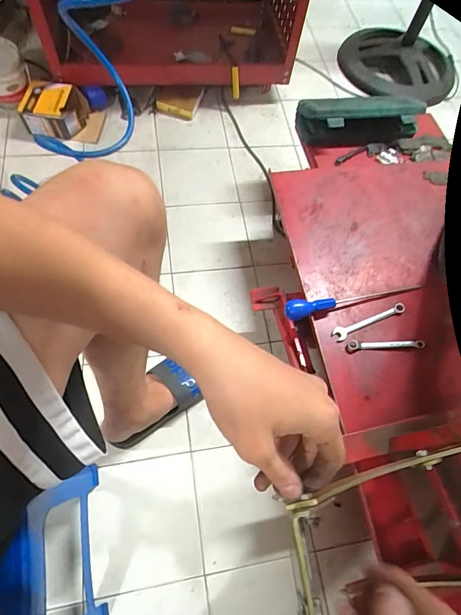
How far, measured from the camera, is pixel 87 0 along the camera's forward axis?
473 mm

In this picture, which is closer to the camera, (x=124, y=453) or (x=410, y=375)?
(x=410, y=375)

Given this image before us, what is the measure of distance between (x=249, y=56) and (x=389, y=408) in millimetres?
1004

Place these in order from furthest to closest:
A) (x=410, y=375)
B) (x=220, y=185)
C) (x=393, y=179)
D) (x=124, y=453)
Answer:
(x=220, y=185) > (x=393, y=179) > (x=124, y=453) > (x=410, y=375)

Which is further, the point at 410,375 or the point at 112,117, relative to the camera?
the point at 112,117

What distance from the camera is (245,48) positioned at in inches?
39.81

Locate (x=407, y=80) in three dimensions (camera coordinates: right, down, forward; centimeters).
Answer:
(51.5, -66.2, 106.6)

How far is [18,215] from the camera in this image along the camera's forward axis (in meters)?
0.257

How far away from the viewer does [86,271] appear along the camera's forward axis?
0.240 m

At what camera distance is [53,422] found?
14.13 inches

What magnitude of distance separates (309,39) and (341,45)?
0.117 metres

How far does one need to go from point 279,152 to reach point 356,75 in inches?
13.75

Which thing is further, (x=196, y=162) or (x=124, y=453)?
(x=196, y=162)

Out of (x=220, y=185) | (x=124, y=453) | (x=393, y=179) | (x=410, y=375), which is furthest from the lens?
(x=220, y=185)

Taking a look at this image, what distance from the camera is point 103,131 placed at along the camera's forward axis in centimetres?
98.2

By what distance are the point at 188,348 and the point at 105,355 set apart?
29.6 centimetres

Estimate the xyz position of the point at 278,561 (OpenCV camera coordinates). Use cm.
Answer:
(8.4, 44.2, 63.7)

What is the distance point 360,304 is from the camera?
65.5 centimetres

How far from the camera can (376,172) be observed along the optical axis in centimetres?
77.7

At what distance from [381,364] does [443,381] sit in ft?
0.315

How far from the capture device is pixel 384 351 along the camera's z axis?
0.622 metres

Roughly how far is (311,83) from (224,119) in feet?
0.942

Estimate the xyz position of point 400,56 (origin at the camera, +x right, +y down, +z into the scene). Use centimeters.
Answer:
(50.5, -74.9, 108.9)
